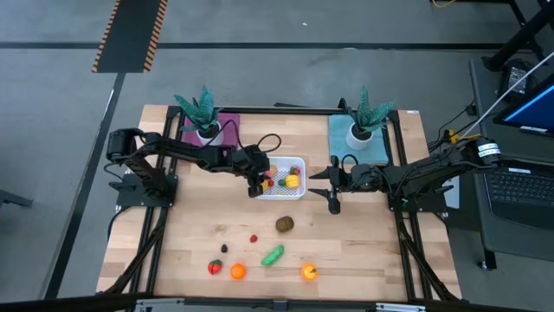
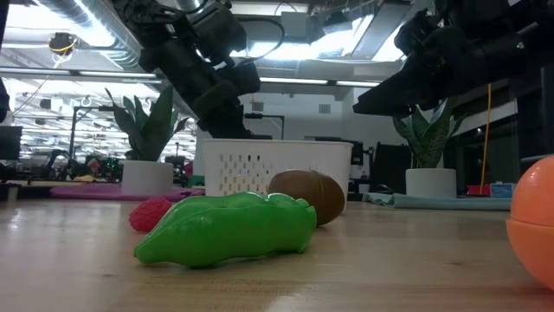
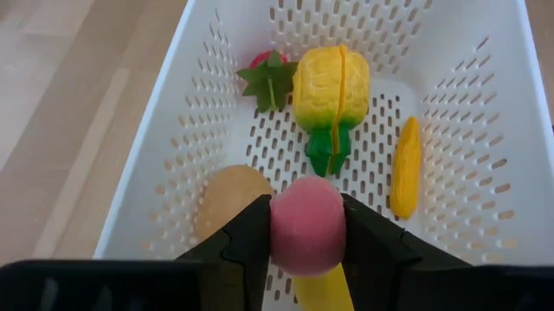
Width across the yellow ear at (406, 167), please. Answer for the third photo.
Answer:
16 millimeters
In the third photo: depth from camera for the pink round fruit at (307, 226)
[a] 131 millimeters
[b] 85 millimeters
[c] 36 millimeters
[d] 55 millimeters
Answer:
[b]
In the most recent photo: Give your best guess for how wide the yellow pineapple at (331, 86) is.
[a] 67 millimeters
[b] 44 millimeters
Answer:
[b]
